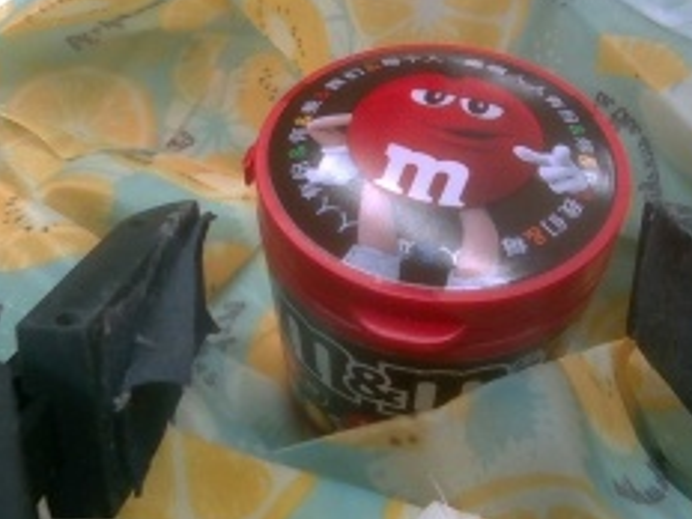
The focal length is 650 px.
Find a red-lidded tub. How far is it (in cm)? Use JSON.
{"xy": [436, 168], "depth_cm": 11.3}
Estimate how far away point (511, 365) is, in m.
0.111
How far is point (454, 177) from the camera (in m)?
0.112
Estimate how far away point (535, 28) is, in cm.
15.8
